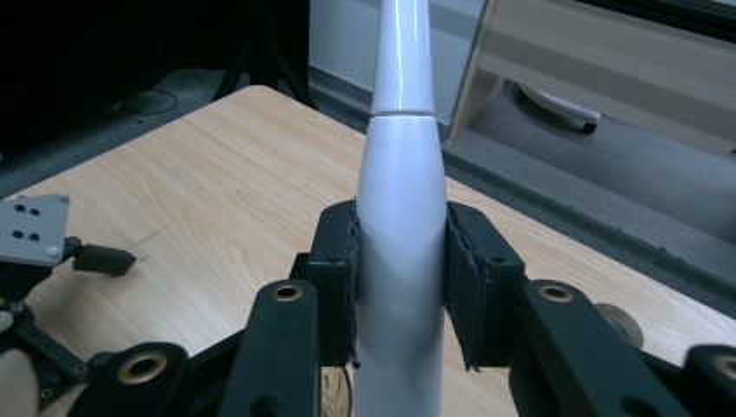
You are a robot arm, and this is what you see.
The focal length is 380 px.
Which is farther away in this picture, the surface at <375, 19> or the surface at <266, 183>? the surface at <375, 19>
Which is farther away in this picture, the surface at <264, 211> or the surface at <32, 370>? the surface at <264, 211>
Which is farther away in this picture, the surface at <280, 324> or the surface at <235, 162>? the surface at <235, 162>
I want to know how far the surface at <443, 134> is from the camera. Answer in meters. ~1.529 m
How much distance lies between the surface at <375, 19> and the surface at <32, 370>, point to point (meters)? ~1.478 m
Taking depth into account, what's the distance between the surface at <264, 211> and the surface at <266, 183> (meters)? ~0.043 m
